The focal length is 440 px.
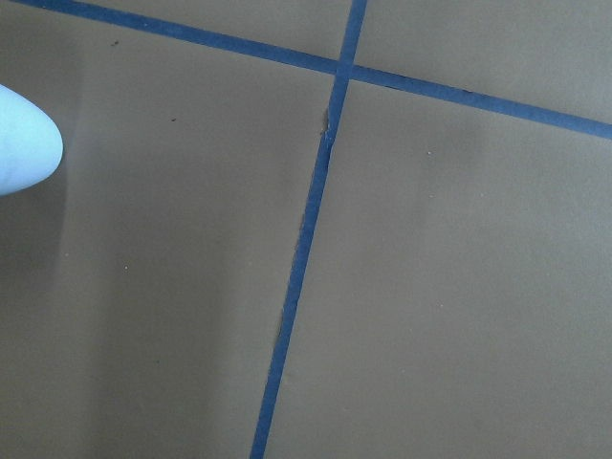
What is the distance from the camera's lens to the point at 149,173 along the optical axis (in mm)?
318

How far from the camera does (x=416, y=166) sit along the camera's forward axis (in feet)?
1.053

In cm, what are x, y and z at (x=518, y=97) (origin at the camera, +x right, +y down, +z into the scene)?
(15.2, -9.4, 31.7)

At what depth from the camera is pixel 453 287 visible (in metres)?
0.331

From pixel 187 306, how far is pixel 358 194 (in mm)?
150

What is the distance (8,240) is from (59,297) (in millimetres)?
55

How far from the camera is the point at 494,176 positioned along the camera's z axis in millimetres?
323

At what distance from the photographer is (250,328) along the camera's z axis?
0.331 m

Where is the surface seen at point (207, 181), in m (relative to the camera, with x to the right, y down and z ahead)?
(-0.072, -0.034, 0.319)

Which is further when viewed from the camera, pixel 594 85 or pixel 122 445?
pixel 122 445

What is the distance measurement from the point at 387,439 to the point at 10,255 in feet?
1.029

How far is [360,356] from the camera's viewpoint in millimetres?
335

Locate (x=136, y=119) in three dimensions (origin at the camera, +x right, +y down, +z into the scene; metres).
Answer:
(-0.121, -0.077, 0.313)

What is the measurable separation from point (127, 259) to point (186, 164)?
82 mm

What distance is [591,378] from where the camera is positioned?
1.116 feet

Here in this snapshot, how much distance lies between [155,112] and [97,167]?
5.8 cm

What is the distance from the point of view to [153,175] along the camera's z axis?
31.8cm

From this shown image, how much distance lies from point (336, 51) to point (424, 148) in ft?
0.306

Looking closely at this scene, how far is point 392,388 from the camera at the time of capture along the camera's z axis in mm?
338

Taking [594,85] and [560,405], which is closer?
[594,85]
